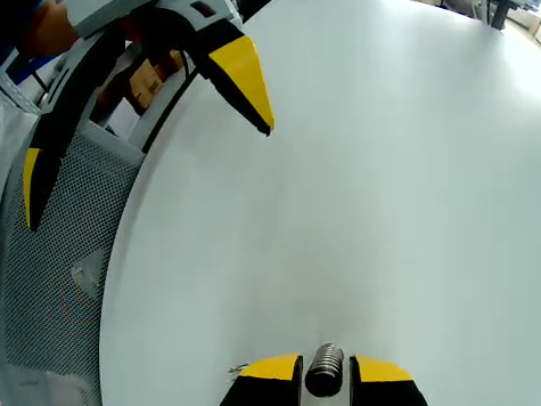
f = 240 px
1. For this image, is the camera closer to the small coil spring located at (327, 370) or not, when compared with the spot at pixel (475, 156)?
Yes.
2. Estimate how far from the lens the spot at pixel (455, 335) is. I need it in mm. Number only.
103
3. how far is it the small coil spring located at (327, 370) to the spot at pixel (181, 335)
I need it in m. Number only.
0.123
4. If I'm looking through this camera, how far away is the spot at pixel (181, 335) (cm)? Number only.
15.5
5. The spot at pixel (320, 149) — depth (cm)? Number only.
18.3
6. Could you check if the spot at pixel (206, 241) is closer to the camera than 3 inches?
No.
